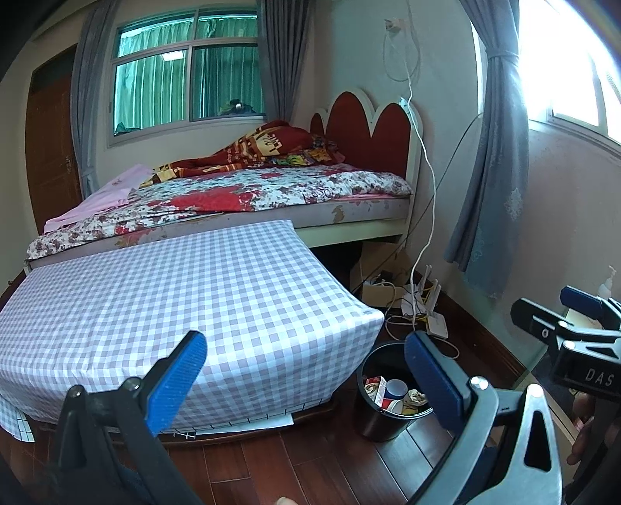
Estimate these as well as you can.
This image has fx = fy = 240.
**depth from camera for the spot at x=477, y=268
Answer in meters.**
Roughly 0.667 meters from the viewpoint.

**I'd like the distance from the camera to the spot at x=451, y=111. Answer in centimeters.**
74.7 centimeters from the camera.

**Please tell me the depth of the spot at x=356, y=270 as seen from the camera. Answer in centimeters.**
Looks like 121.5 centimeters.

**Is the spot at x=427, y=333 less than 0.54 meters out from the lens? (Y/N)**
N

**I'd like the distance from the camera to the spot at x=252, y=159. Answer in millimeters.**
That's 1543 millimeters.

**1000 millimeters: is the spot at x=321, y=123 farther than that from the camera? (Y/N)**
Y

